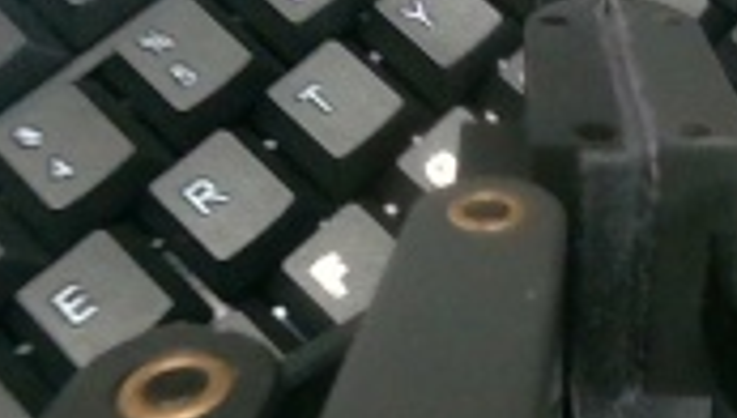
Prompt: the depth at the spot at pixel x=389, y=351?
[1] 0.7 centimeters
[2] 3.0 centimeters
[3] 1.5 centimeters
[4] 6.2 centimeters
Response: 4

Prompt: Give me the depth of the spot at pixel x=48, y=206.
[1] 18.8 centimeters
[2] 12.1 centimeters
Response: 2

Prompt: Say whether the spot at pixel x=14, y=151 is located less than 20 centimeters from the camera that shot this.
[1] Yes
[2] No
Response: 1

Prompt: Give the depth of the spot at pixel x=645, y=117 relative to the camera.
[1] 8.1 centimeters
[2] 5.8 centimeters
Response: 1

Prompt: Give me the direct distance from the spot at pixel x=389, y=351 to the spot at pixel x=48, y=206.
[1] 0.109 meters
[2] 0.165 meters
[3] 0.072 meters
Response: 3

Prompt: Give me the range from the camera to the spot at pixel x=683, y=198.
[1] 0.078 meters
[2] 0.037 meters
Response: 1

